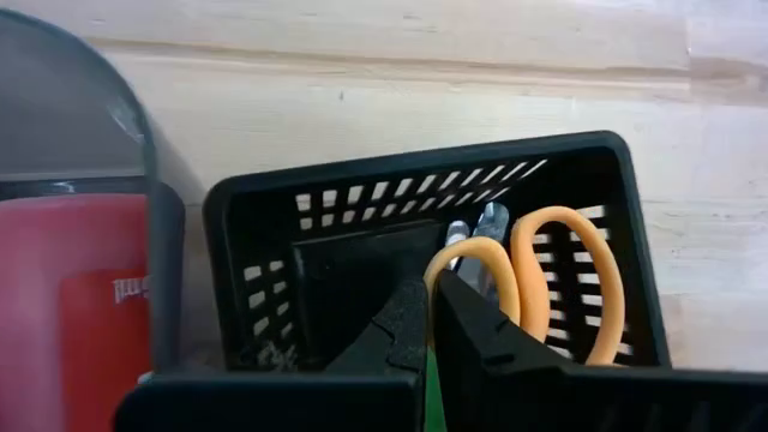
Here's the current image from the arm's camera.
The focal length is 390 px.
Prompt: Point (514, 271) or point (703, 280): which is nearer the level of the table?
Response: point (703, 280)

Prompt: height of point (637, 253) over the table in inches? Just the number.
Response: 2.1

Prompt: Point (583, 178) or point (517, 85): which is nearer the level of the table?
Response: point (517, 85)

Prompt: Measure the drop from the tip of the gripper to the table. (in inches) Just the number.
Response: 1.4

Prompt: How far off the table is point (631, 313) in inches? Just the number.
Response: 1.9

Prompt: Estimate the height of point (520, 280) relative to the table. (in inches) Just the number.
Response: 1.7

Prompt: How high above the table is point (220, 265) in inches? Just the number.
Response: 2.0

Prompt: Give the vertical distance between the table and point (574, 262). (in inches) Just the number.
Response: 1.3

